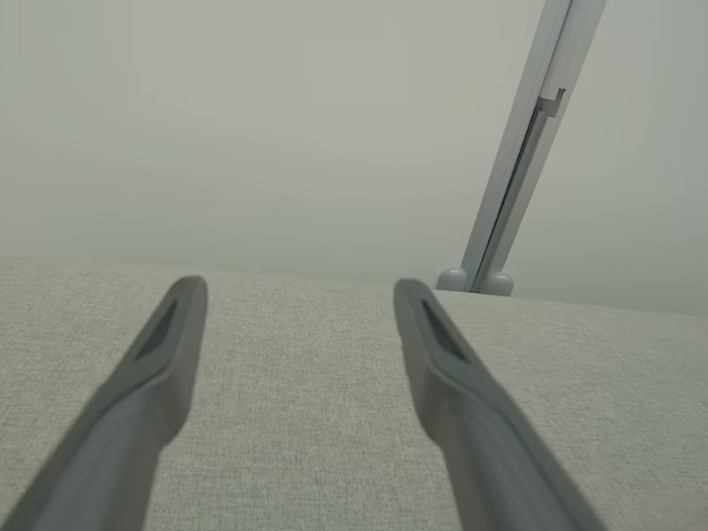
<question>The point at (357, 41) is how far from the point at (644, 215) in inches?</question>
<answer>18.5 inches</answer>
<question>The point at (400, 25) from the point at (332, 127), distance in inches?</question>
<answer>5.5 inches</answer>
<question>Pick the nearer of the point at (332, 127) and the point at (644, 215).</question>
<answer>the point at (332, 127)</answer>
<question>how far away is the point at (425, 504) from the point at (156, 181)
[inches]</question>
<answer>21.7 inches</answer>
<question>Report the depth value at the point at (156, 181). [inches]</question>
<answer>25.1 inches</answer>
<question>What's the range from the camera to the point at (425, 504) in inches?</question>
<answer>8.8 inches</answer>
